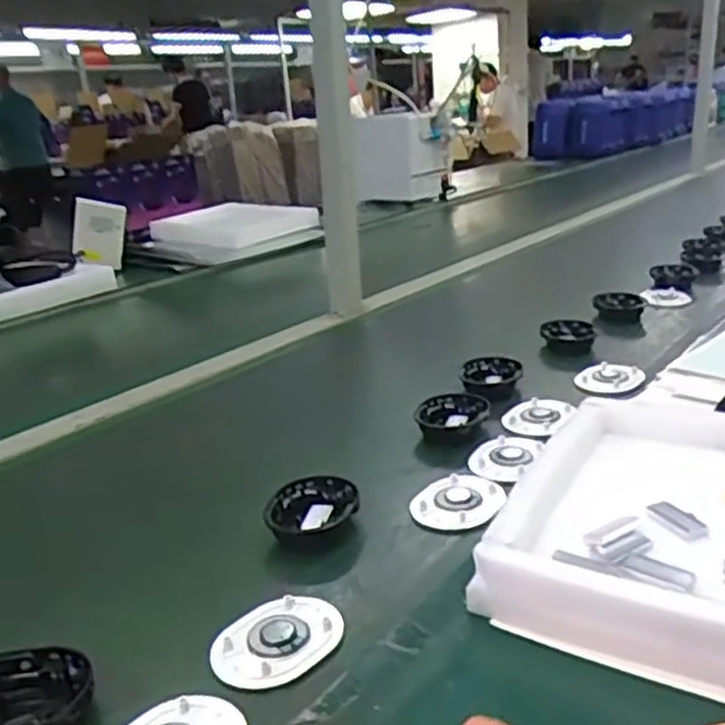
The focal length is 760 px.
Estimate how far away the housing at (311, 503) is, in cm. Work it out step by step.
Edge pixels: (263, 512), (359, 498)
Real size ≈ 8.1 cm
Size in pixels = √((359 − 263)² + (512 − 498)²) = 97 px
Depth = focal length × real size ÷ size in pixels = 760 × 8.1 ÷ 97 = 63.5 cm
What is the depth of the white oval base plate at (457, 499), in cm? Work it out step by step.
Edge pixels: (412, 518), (503, 488)
Real size ≈ 8.4 cm
Size in pixels = √((503 − 412)² + (518 − 488)²) = 96 px
Depth = focal length × real size ÷ size in pixels = 760 × 8.4 ÷ 96 = 66.5 cm
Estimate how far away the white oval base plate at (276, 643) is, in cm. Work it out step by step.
Edge pixels: (217, 679), (336, 608)
Real size ≈ 9.1 cm
Size in pixels = √((336 − 217)² + (679 − 608)²) = 139 px
Depth = focal length × real size ÷ size in pixels = 760 × 9.1 ÷ 139 = 49.8 cm
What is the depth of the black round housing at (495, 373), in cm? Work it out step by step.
Edge pixels: (461, 372), (522, 371)
Real size ≈ 7.5 cm
Size in pixels = √((522 − 461)² + (372 − 371)²) = 61 px
Depth = focal length × real size ÷ size in pixels = 760 × 7.5 ÷ 61 = 93.4 cm
